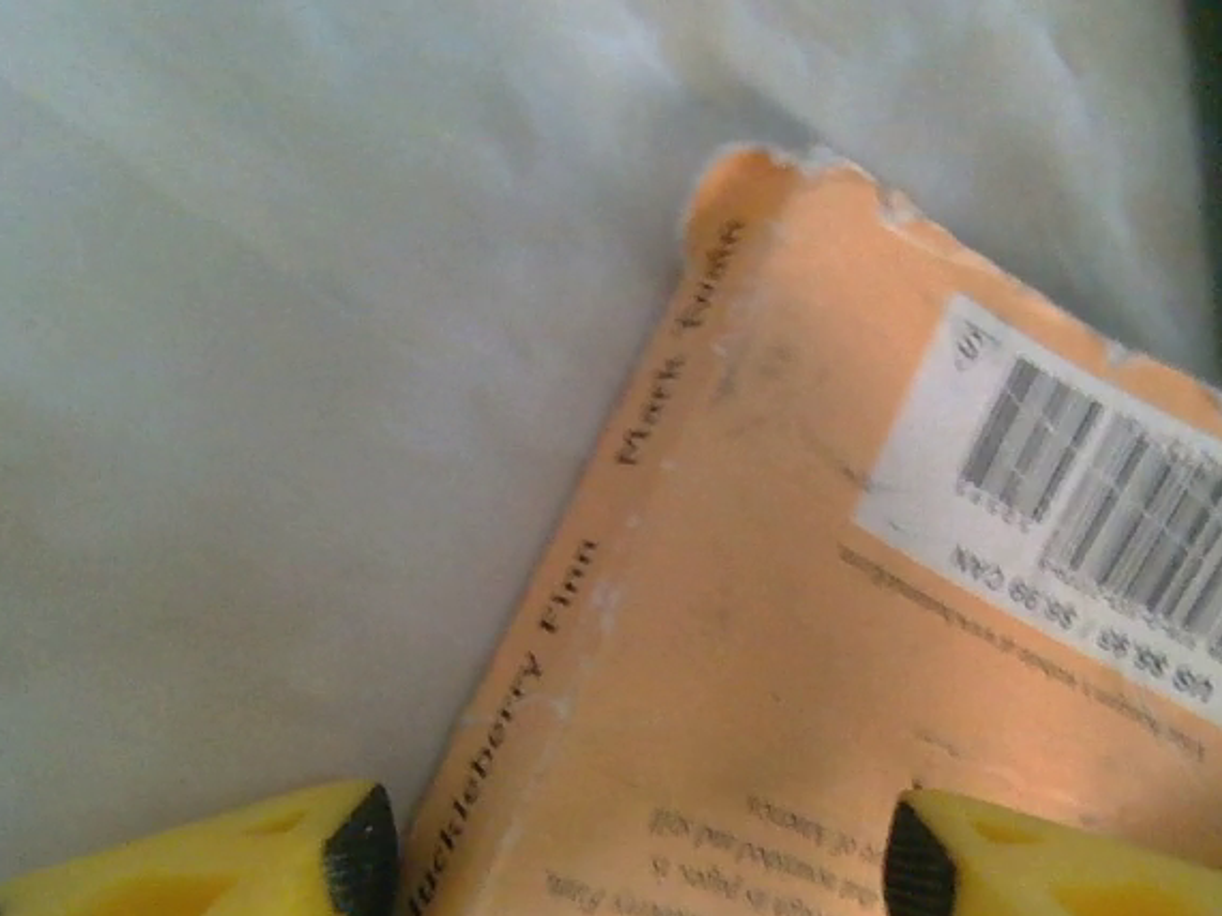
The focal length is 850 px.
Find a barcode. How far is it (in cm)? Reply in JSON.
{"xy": [1036, 429], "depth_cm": 10.3}
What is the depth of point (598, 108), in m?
0.102
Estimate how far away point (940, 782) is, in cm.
10.3
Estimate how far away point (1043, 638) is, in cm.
10.4
